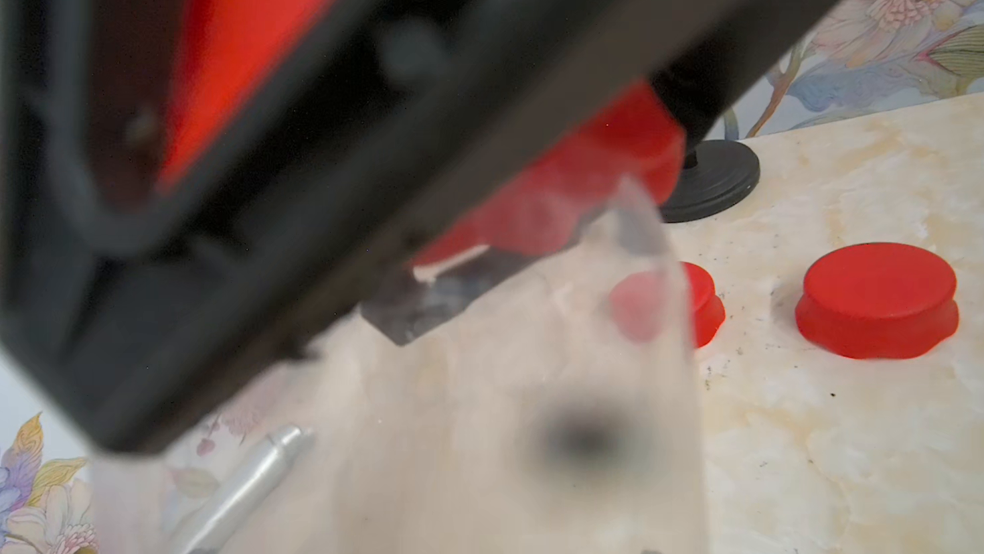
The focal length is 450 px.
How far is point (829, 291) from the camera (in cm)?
27.7
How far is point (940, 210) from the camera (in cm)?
31.2
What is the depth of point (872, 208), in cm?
33.9
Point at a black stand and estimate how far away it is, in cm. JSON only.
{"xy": [719, 167], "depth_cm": 42.8}
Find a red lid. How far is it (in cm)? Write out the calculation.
Location: (875, 307)
Opposite edges: (877, 243), (877, 357)
Apparent size = 357 − 243 = 114 px
True size ≈ 6.9 cm
Distance = focal length × true size ÷ apparent size = 450 × 6.9 ÷ 114 = 27.2 cm
